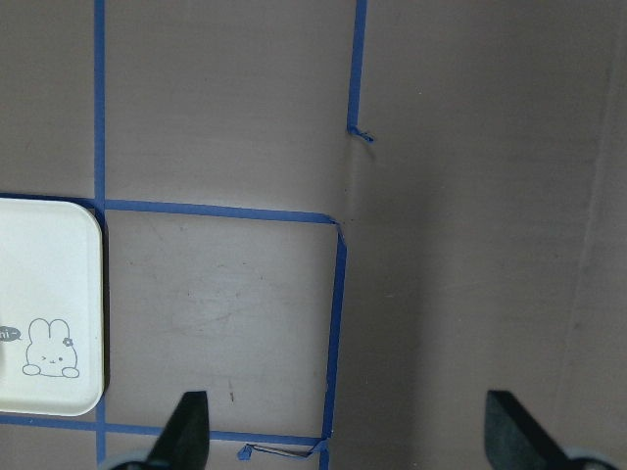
Say the depth of point (181, 191).
about 0.441 metres
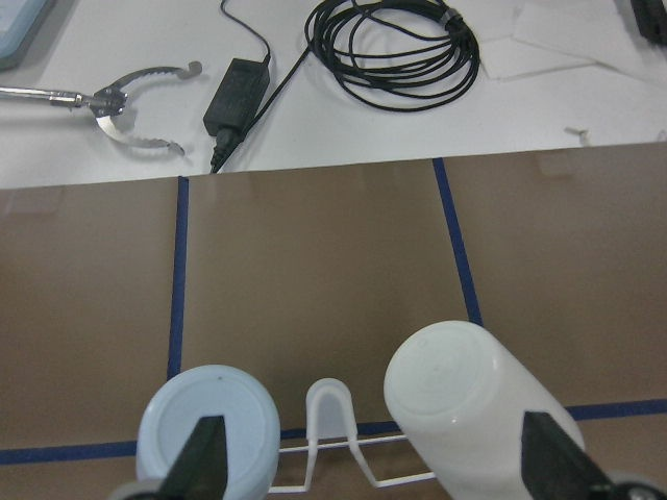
Say the depth of point (133, 27).
about 0.672 metres
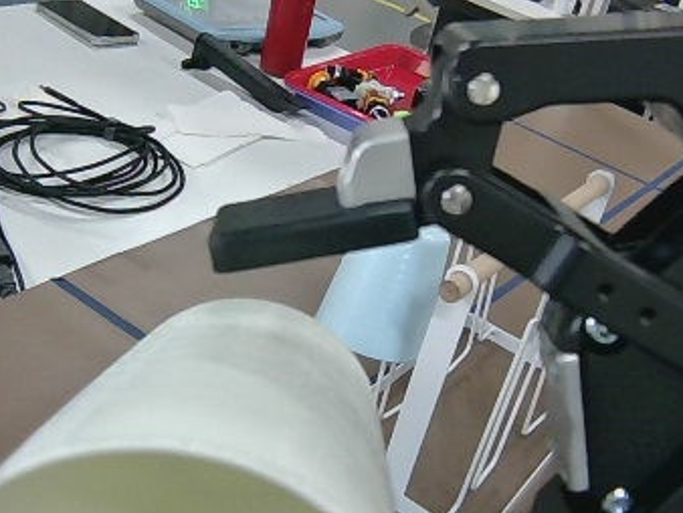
Say the depth of point (231, 13).
about 1.509 metres
